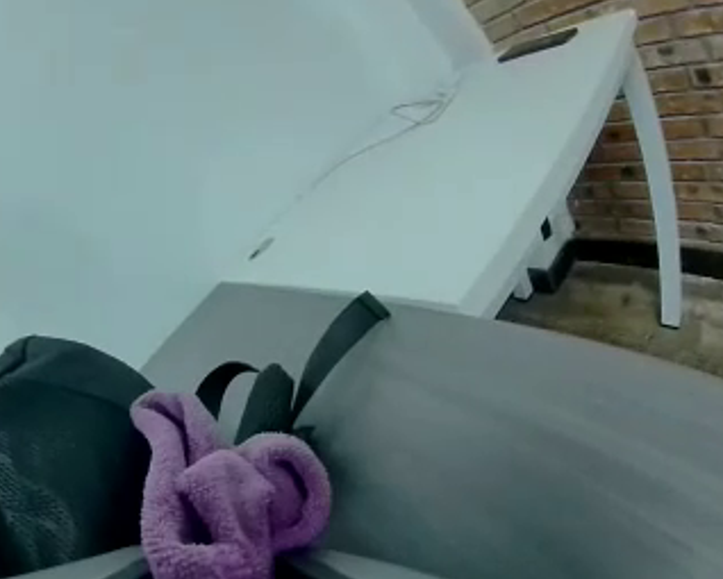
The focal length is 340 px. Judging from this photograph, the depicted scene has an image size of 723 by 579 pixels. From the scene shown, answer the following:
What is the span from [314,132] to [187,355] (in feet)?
2.032

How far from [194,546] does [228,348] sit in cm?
35.7

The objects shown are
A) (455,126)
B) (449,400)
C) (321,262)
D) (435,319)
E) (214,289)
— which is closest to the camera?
(449,400)

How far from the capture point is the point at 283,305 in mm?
400

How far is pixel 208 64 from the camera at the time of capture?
690mm

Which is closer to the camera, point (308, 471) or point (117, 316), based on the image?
point (308, 471)

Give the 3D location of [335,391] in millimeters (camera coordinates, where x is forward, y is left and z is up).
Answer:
(228, 15, -68)

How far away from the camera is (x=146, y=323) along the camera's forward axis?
2.048ft

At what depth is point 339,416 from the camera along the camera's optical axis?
20.7cm

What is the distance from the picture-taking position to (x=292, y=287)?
423mm

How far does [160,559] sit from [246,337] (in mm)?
345

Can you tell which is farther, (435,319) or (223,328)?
(223,328)

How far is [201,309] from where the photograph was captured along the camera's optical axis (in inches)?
24.91

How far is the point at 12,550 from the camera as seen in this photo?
6.7 cm

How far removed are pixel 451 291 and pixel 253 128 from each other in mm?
687

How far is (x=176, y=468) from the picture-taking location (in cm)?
7.8

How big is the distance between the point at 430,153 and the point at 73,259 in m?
0.660

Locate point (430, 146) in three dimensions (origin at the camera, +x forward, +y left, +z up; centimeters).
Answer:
(52.4, -10.5, 20.5)

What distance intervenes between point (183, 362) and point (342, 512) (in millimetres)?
413

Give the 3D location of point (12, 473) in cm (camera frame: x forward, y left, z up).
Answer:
(8.9, 16.2, -8.2)

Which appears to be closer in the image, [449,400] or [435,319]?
[449,400]

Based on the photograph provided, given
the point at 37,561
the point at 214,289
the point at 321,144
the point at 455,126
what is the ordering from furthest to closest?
the point at 321,144 > the point at 214,289 > the point at 455,126 > the point at 37,561

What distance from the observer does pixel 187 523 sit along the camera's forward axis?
0.226 feet
